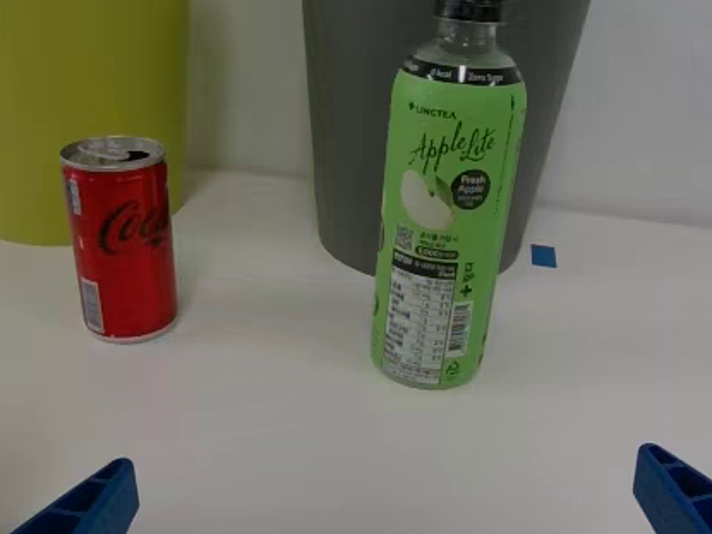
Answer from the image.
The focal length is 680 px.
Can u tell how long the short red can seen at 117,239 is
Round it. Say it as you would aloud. four inches
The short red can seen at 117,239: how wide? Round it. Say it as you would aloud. two inches
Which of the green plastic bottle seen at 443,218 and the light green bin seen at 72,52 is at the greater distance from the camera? the light green bin
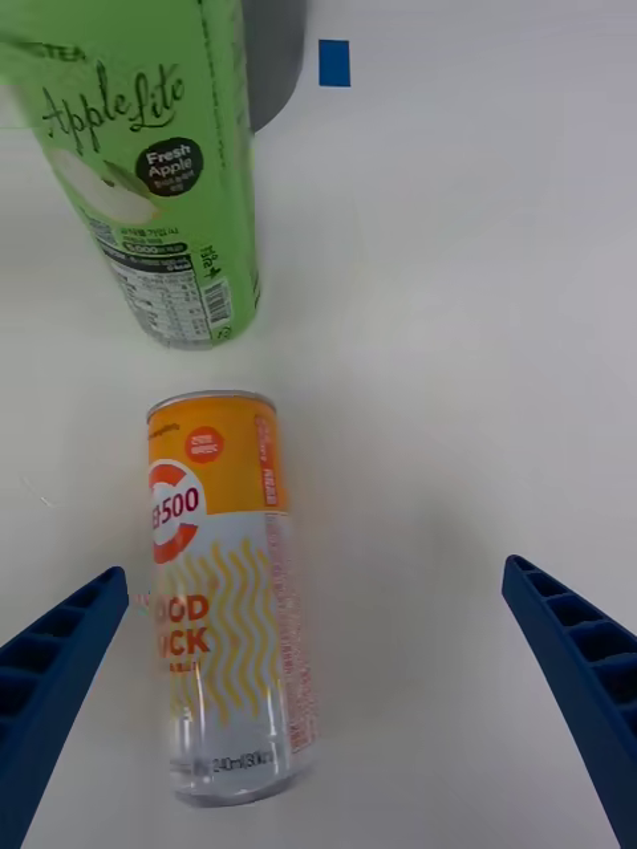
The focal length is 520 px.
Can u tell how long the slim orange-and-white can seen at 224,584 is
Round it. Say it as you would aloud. five inches
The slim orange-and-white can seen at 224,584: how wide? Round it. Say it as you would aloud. two inches
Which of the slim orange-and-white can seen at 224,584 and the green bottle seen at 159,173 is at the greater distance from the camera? the slim orange-and-white can
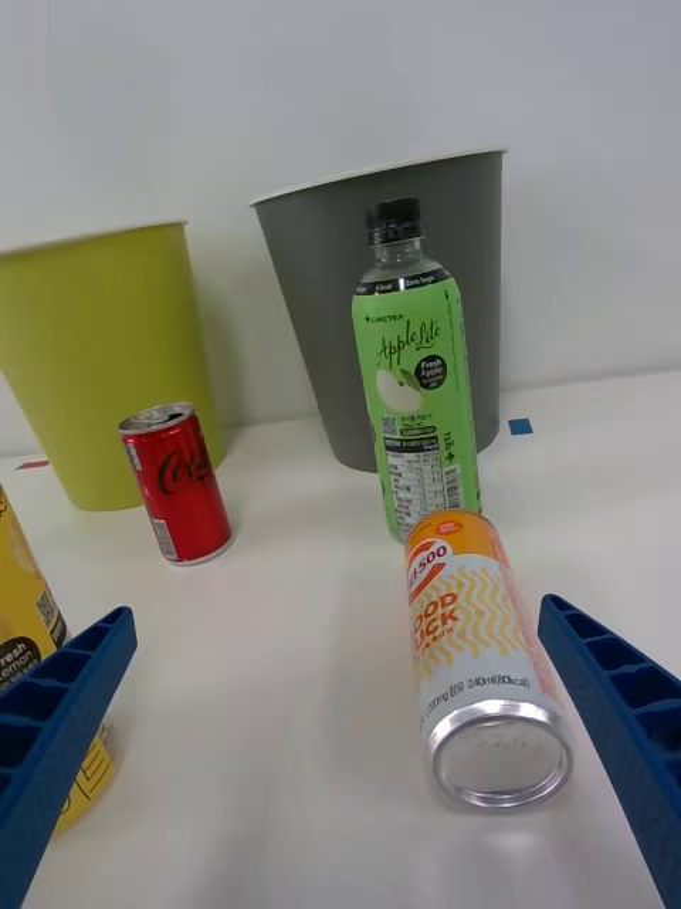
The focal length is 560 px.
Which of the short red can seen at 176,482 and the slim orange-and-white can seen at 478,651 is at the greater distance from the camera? the short red can
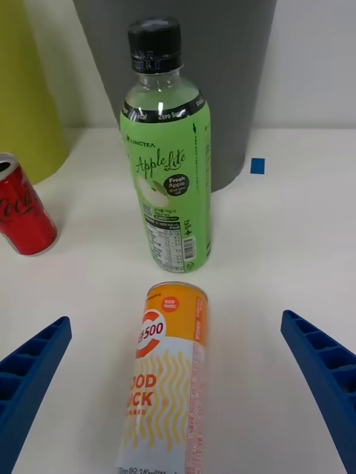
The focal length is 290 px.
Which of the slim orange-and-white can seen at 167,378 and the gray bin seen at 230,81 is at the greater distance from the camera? the gray bin
